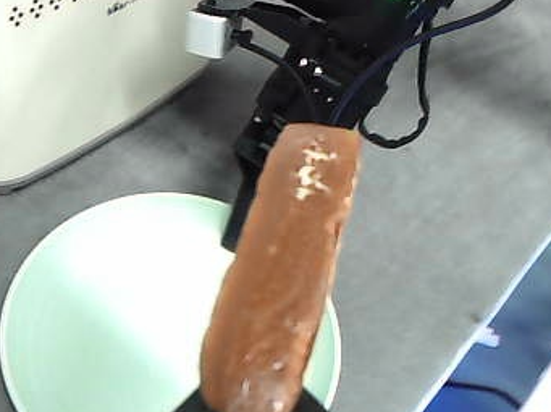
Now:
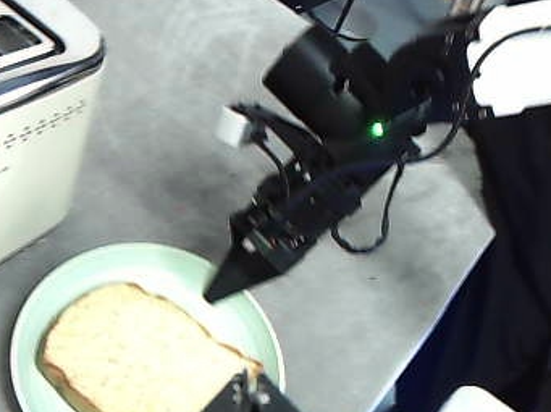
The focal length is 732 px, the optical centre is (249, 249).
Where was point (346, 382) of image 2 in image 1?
[521, 207]
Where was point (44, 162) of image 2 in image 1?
out of view
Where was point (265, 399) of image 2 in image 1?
on the gripper
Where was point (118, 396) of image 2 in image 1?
hidden
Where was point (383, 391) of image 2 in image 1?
out of view
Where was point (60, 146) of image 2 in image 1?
out of view
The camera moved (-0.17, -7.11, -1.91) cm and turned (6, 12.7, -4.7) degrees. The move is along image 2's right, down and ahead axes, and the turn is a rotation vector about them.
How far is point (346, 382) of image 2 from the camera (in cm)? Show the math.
Same point in image 1: (521, 207)
Lens distortion: small
With the camera's turn undone = (521, 207) rotated by (-6, -12.7, 4.7) degrees = (347, 299)
Shift in y = 299 - 382 = -83 px
Pixels from centre = 299 - 249 = 50 px
Depth = (focal length * move down - pixels from centre * move ahead) / shift = (732 * (-7.11) - 50 * (-1.91)) / (-83) = (-5204.52 - (-95.5)) / (-83) = -5109.02 / (-83) = 61.6 cm
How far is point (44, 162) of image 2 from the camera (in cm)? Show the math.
Same point in image 1: out of view, so can't triangulate
Estimated depth ≈ 52.0 cm
